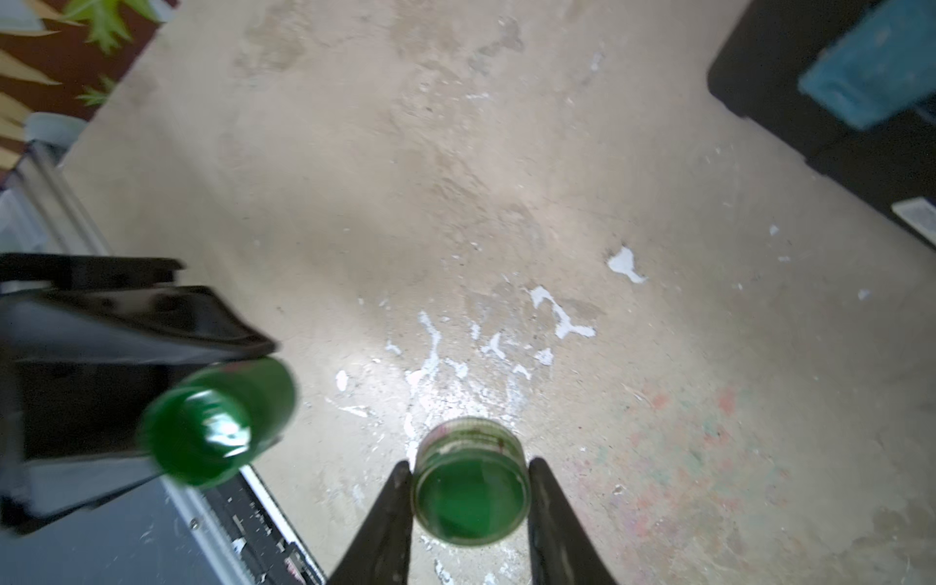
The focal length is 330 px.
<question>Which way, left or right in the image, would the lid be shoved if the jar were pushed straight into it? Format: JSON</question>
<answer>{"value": "right"}</answer>
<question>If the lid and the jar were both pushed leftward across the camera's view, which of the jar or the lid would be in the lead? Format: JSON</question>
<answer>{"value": "the jar"}</answer>
